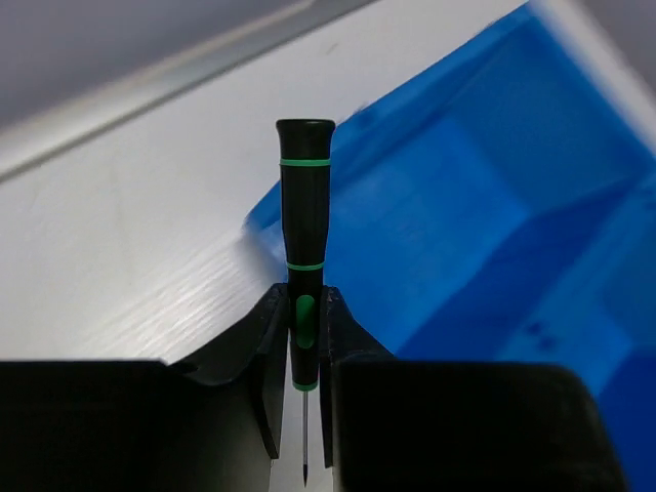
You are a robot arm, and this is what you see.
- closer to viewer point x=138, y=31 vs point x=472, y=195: Point x=138, y=31.
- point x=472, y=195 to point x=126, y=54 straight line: 290 mm.
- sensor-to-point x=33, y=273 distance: 244 mm.
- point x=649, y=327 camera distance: 343 mm.
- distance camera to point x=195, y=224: 278 mm.
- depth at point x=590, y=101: 272 mm.
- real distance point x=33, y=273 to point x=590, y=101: 380 mm.
